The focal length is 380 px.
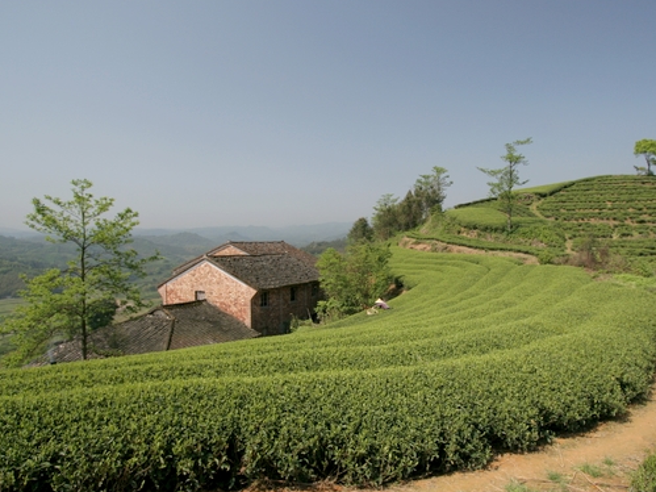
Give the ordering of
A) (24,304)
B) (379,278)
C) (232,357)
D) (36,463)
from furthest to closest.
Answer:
(379,278), (24,304), (232,357), (36,463)

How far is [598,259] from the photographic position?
29.0 m

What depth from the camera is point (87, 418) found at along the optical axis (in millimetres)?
5861

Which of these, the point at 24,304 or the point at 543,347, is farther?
the point at 24,304

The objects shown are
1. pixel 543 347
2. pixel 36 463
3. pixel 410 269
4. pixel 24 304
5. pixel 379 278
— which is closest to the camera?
pixel 36 463

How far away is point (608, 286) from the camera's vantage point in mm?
17402

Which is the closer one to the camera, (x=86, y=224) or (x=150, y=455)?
(x=150, y=455)

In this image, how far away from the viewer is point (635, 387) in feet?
26.5

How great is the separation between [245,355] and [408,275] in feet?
70.4

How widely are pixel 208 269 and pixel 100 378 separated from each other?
18.3m

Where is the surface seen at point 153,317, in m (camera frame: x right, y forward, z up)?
(-9.09, 21.15, -3.82)

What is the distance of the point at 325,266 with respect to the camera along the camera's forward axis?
26267mm

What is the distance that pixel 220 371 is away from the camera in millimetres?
8976

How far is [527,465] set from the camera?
6.05m

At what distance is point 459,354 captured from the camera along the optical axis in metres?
9.37

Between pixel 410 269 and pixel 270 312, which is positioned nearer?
pixel 270 312

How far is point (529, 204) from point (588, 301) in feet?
156

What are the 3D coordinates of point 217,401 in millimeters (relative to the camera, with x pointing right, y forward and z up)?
(-1704, 6196, -2473)

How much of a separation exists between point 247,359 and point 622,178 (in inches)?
3125

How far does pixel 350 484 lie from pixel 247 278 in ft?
69.5

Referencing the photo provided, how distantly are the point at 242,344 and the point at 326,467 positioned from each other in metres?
8.64

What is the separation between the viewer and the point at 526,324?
11.2 metres

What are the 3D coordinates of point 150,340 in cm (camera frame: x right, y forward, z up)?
(-850, 1947, -461)
